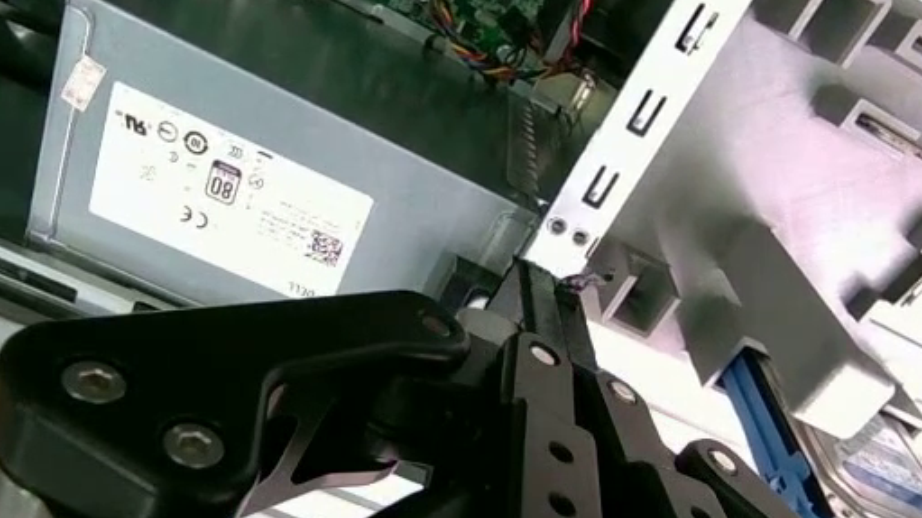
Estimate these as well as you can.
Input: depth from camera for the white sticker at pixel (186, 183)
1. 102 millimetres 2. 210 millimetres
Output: 2
